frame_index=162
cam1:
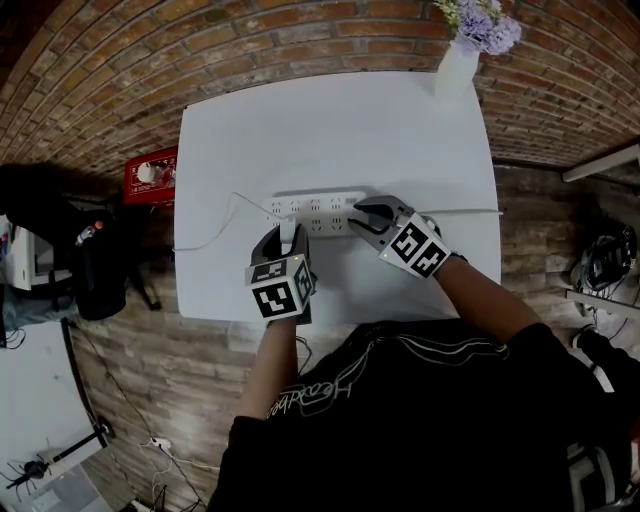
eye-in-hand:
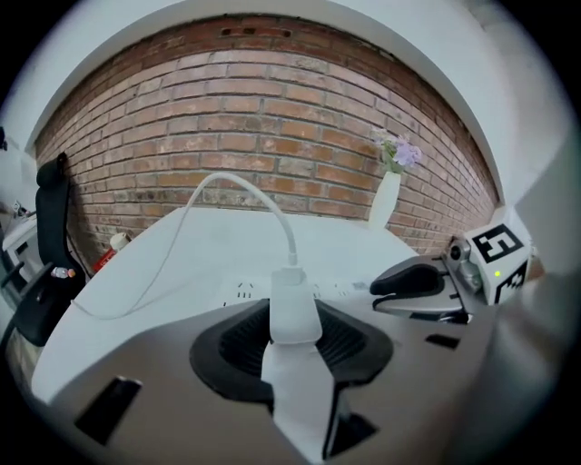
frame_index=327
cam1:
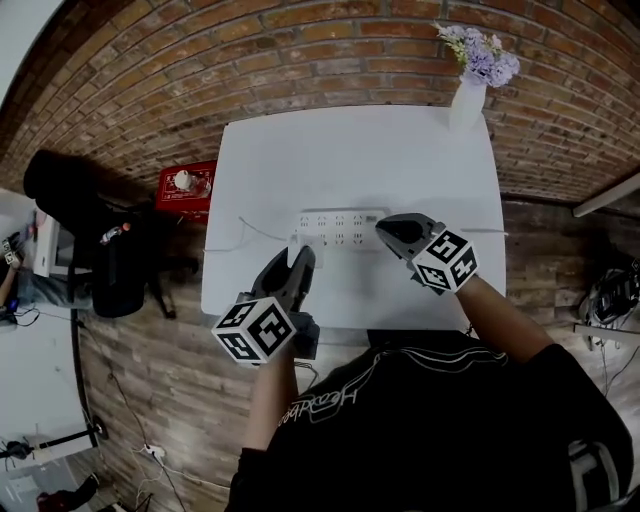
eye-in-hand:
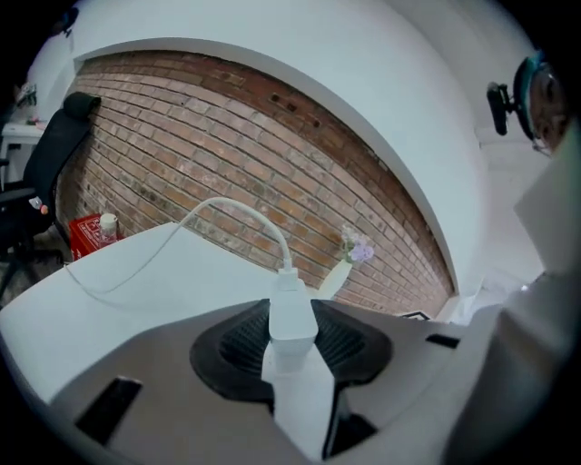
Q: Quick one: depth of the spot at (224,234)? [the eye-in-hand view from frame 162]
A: Measured from the camera, the spot at (224,234) is 313 mm away.
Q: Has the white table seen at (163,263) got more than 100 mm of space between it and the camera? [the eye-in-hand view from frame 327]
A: Yes.
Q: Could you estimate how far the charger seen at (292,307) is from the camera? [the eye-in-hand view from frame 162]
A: The charger seen at (292,307) is at a depth of 98 mm.
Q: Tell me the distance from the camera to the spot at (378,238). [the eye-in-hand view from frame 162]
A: The z-distance from the camera to the spot at (378,238) is 418 mm.
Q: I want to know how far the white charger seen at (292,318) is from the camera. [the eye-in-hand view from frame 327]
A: The depth of the white charger seen at (292,318) is 86 mm.
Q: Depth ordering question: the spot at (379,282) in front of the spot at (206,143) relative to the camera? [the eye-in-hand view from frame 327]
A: No.
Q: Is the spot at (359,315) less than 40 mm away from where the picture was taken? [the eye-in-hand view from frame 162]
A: No.
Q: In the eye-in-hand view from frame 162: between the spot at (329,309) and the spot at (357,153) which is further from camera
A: Between the spot at (329,309) and the spot at (357,153), the one lying at greater depth is the spot at (357,153).
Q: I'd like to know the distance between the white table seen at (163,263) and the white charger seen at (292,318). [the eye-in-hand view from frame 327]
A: The real-world distance between the white table seen at (163,263) and the white charger seen at (292,318) is approximately 379 mm.
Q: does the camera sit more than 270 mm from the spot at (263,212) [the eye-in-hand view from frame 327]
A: Yes.
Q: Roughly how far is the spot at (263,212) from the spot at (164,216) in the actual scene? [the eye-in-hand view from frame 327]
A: The straight-line distance between the spot at (263,212) and the spot at (164,216) is 428 mm.
